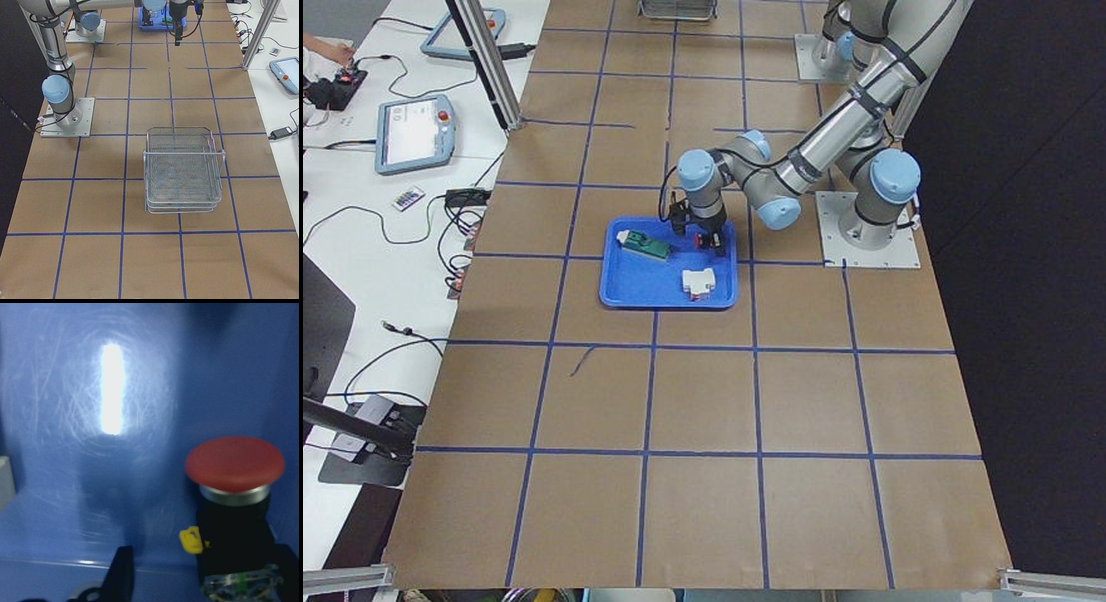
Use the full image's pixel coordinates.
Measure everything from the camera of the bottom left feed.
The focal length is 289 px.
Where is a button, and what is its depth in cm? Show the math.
Position in the image: (234, 465)
Endpoints: (185, 465), (285, 465)
Size in pixels = 285 − 185 = 100 px
Physical size ≈ 4.0 cm
Depth = focal length × physical size ÷ size in pixels = 289 × 4.0 ÷ 100 = 11.6 cm
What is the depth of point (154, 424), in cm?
13.0
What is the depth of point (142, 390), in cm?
12.5
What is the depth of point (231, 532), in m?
0.119
